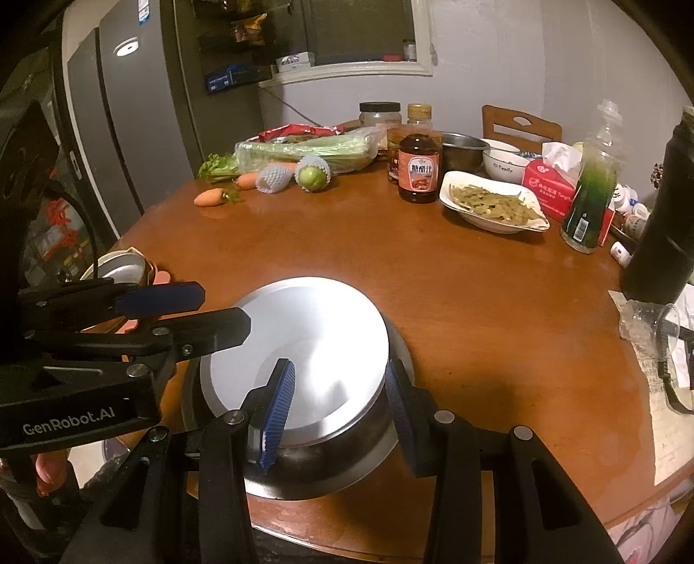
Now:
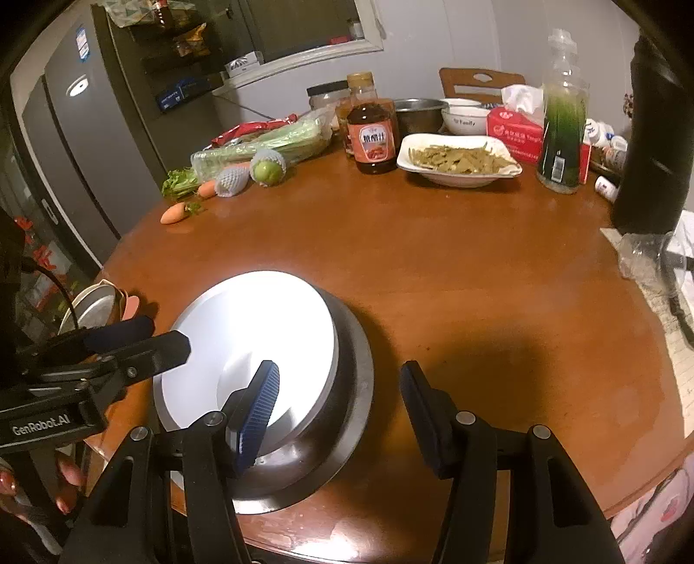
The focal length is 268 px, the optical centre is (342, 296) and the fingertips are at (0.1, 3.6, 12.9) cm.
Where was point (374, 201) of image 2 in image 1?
[412, 228]
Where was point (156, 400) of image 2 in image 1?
[202, 380]
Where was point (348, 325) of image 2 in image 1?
[396, 344]
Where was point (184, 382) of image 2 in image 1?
[231, 365]
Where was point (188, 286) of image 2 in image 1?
[220, 273]
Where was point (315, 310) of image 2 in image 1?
[373, 326]
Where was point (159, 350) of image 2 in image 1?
[219, 328]
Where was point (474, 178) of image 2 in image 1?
[505, 226]
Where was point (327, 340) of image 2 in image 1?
[382, 357]
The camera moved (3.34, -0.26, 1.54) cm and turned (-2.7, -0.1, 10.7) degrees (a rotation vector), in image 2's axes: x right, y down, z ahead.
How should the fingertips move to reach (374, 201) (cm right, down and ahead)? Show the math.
Match in image 1: (412, 228)
Lens distortion: too large to triangulate
Depth by eye ≈ 30.9 cm
Right of the camera ≈ 3.8 cm
Down from the camera ≈ -11.6 cm
Offset = (right, down, depth) - fingertips = (3.8, -11.6, 30.9) - (0.1, 3.6, 12.9) = (3.7, -15.2, 18.0) cm
Is that point where the fingertips would close? no
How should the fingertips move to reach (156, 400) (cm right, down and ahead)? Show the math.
Match in image 1: (202, 380)
Lens distortion: too large to triangulate
Depth by eye ≈ 11.2 cm
Right of the camera ≈ -10.1 cm
Down from the camera ≈ 5.6 cm
Offset = (right, down, depth) - fingertips = (-10.1, 5.6, 11.2) - (0.1, 3.6, 12.9) = (-10.2, 2.0, -1.7) cm
Is that point where the fingertips would close? no
